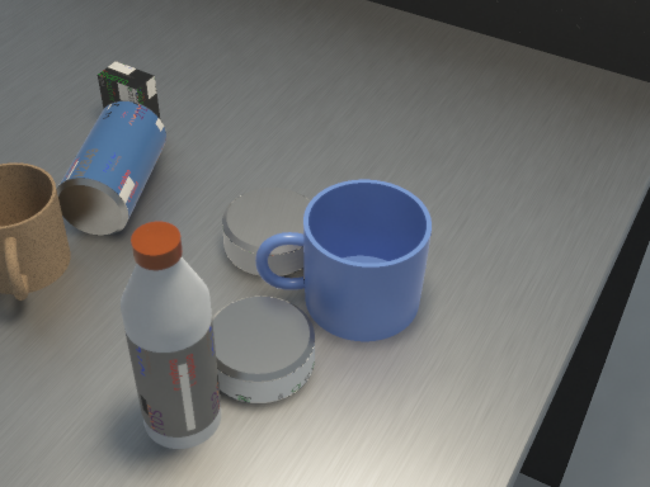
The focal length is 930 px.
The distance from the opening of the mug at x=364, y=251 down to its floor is 0.083 m.
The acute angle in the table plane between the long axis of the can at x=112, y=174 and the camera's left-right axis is 80°.
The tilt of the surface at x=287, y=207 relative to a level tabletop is 0°.
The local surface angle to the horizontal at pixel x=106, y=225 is 90°.
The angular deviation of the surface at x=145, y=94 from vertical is 0°.
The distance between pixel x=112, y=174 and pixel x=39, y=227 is 0.085 m.
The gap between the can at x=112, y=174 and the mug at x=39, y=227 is 0.005 m.
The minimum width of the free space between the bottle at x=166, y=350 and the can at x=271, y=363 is 0.005 m.
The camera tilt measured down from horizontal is 44°.
